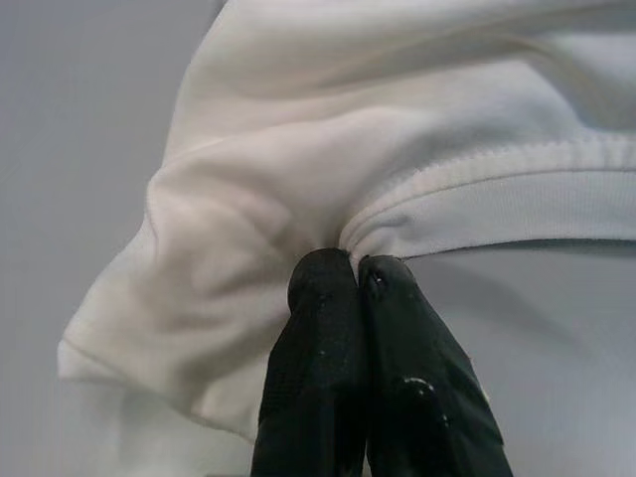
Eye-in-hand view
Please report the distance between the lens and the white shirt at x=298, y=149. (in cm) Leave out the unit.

9

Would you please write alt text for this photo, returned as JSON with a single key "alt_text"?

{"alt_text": "Close-up of a black gripper pinching white fabric on a grey surface"}

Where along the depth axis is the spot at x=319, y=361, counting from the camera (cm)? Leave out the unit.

6

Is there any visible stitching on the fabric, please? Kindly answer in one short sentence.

Yes, there is a line of stitching along its edge.

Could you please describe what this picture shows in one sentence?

A black two-fingered gripper is pinching a piece of white fabric with a stitched hem, which lies on a plain grey surface.

